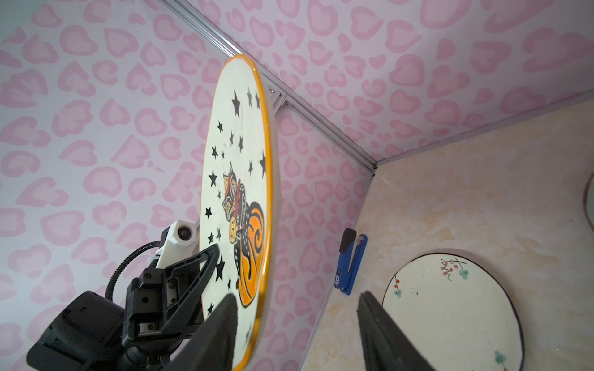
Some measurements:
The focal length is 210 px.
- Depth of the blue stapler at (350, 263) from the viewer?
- 54.3 cm
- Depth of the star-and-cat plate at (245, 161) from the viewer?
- 16.0 cm
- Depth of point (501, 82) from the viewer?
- 38.0 cm
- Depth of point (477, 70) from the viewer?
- 38.5 cm
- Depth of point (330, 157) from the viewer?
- 72.8 cm
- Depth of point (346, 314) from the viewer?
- 49.5 cm
